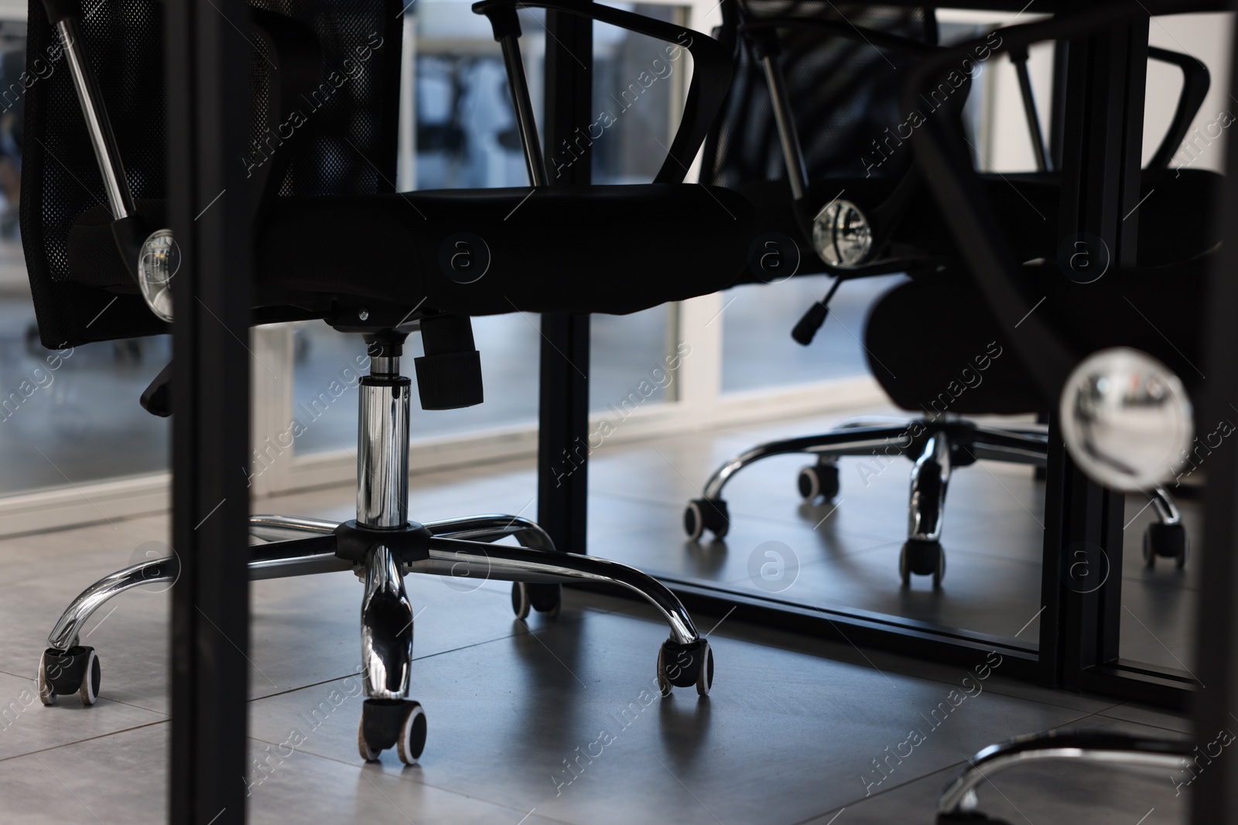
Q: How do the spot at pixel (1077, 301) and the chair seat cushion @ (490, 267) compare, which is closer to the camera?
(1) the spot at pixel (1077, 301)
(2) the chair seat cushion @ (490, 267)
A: 1
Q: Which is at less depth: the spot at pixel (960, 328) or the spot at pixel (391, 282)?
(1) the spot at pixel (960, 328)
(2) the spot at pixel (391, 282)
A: 1
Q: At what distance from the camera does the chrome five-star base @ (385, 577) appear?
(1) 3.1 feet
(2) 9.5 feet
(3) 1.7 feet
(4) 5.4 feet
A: 4
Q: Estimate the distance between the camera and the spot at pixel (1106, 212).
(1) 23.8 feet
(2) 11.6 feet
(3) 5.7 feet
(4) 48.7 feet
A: 3
